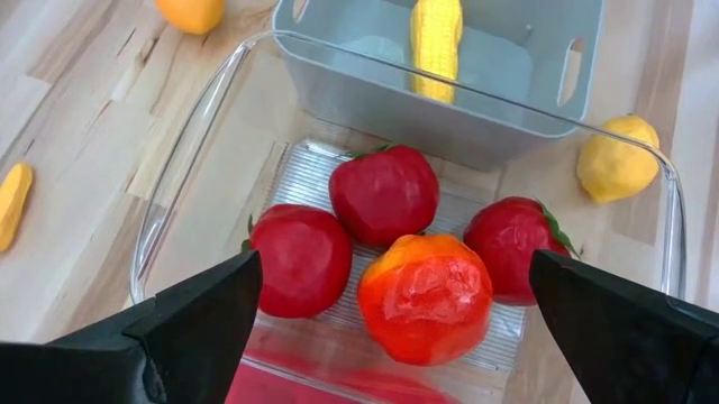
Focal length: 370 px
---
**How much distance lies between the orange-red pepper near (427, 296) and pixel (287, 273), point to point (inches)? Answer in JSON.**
{"answer_in": 2.9}

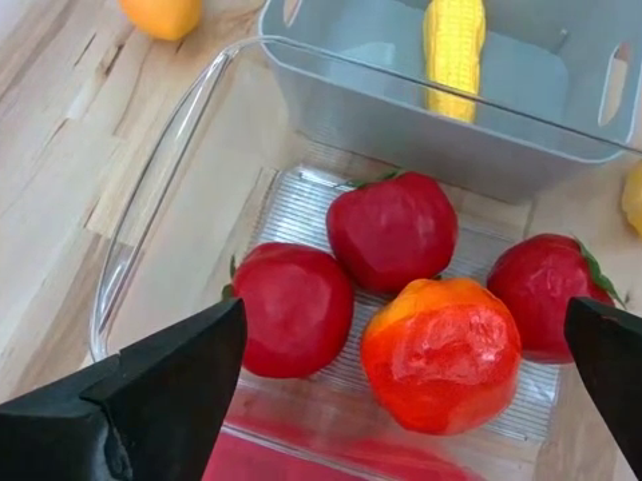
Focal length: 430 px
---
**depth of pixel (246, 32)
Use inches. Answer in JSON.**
{"answer_in": 12.4}

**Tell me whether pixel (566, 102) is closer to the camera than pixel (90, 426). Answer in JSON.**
{"answer": false}

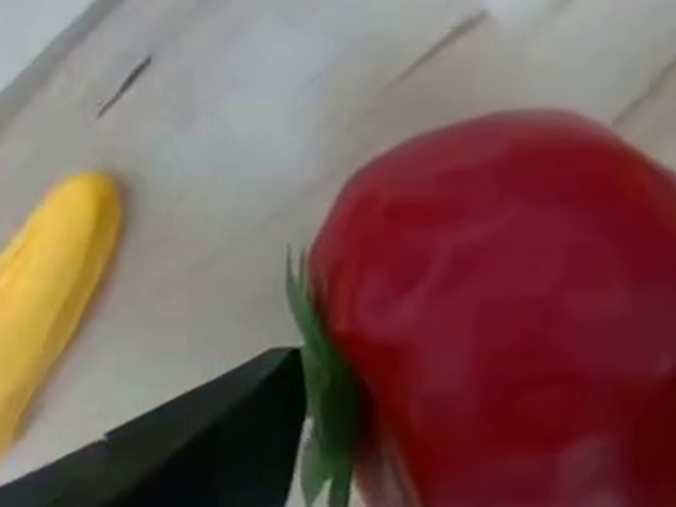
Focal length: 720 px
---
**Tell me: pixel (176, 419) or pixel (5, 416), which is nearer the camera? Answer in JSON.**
{"answer": "pixel (176, 419)"}

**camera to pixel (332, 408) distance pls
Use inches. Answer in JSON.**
{"answer_in": 3.6}

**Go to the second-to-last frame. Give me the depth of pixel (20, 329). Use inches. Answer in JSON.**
{"answer_in": 10.4}

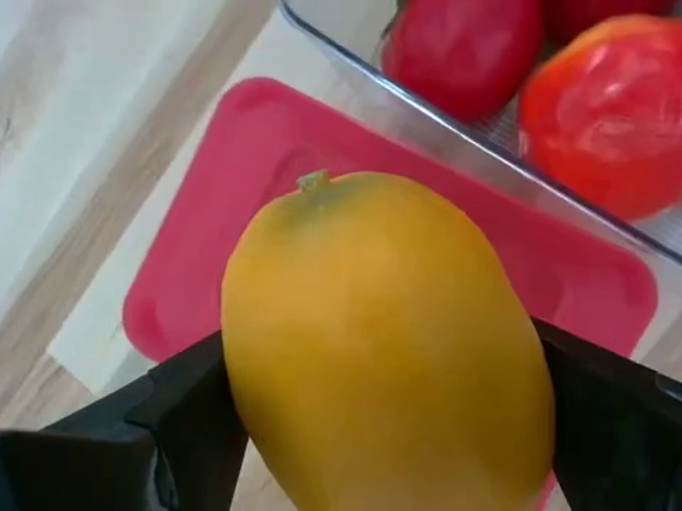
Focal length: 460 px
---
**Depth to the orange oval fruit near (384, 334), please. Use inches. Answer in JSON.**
{"answer_in": 2.7}

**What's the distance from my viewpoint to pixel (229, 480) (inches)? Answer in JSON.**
{"answer_in": 3.4}

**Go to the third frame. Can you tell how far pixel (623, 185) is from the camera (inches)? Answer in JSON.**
{"answer_in": 3.1}

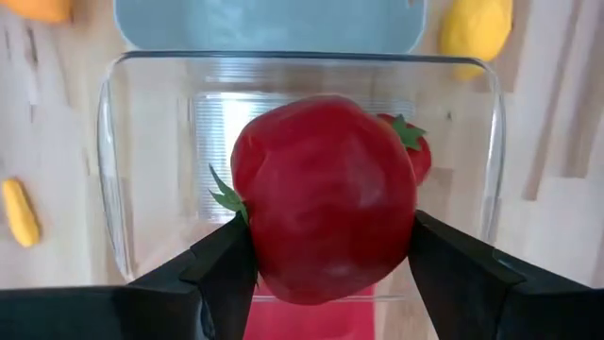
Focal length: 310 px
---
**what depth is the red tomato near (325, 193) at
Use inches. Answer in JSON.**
{"answer_in": 3.2}

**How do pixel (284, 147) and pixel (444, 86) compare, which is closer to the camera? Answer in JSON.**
{"answer": "pixel (284, 147)"}

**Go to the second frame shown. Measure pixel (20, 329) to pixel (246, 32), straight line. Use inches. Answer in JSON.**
{"answer_in": 9.3}

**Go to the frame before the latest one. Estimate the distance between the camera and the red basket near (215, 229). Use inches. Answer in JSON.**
{"answer_in": 9.0}

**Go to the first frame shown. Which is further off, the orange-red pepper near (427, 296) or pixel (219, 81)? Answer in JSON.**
{"answer": "pixel (219, 81)"}

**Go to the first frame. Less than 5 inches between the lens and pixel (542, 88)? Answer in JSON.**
{"answer": false}

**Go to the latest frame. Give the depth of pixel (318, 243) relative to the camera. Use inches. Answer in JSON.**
{"answer_in": 3.3}

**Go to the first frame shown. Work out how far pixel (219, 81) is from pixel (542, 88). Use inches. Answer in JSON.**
{"answer_in": 10.0}

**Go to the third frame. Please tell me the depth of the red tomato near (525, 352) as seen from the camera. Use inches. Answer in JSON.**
{"answer_in": 3.0}

